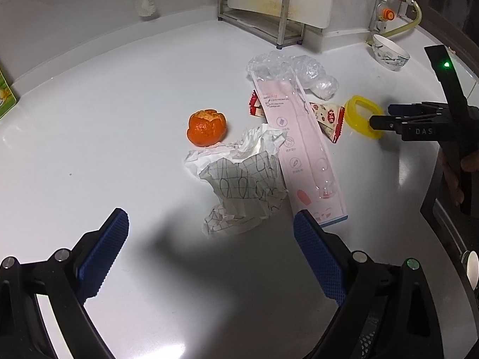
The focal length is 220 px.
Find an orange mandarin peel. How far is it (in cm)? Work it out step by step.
Location: (206, 128)
Edges: (187, 130), (227, 126)
Size in pixels = √((227 - 187)² + (130 - 126)²) = 40 px
True size ≈ 4.1 cm
Depth = focal length · true size / size in pixels = 220 · 4.1 / 40 = 22.5 cm
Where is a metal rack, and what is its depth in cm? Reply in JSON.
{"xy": [284, 3], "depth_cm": 30.7}
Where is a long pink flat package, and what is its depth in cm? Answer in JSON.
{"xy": [300, 148], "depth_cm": 20.0}
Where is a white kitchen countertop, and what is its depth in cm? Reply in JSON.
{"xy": [71, 127], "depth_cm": 26.0}
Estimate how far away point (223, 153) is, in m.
0.212
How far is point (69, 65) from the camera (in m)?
0.367
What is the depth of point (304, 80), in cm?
26.0
